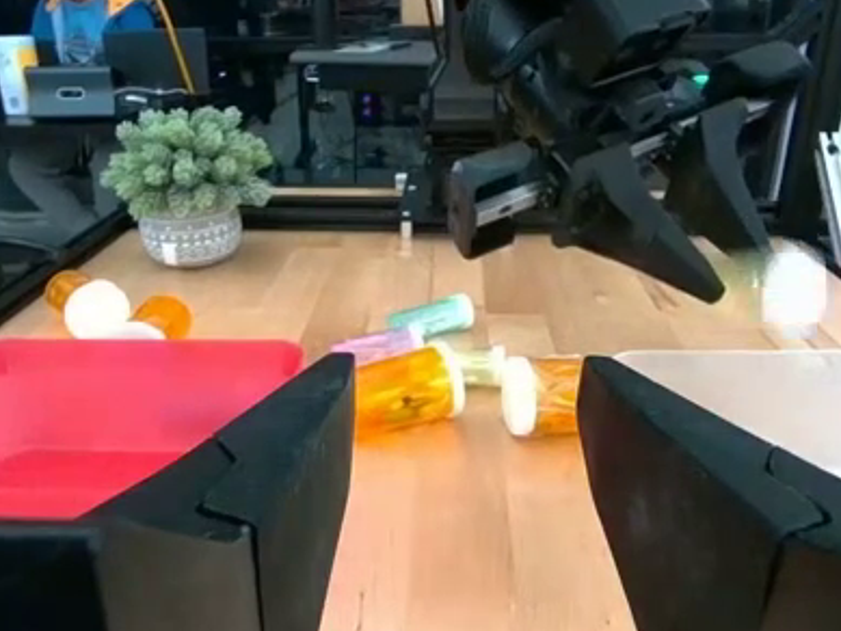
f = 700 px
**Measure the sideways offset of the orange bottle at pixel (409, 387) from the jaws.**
Close to 1.0 cm to the left.

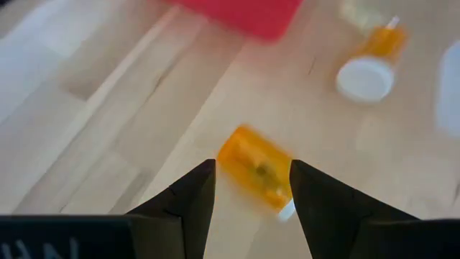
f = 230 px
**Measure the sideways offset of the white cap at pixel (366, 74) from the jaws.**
Close to 11.2 cm to the right.

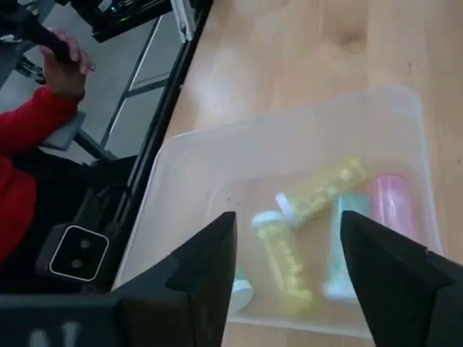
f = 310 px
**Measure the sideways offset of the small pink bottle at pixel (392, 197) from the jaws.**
Close to 7.0 cm to the right.

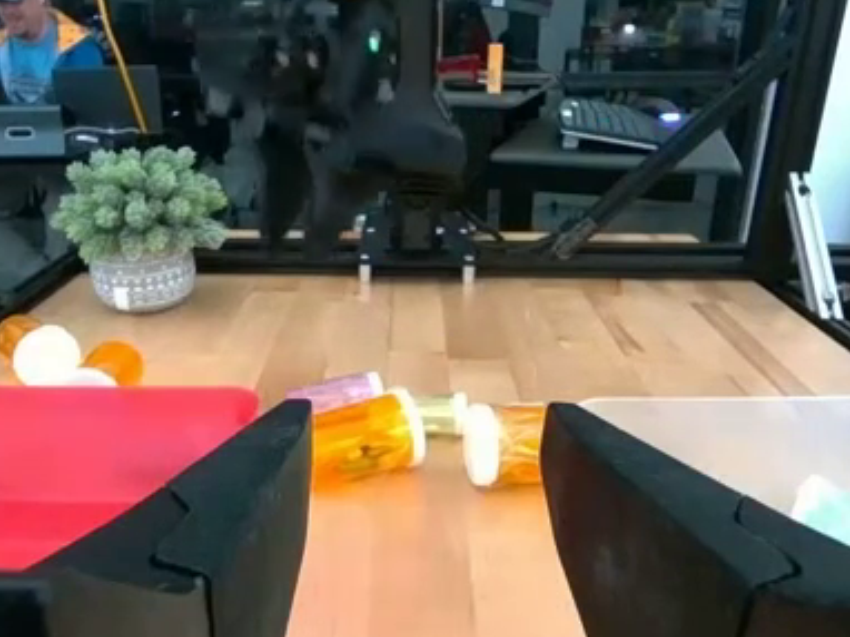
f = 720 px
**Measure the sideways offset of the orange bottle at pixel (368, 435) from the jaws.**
Close to 1.0 cm to the left.

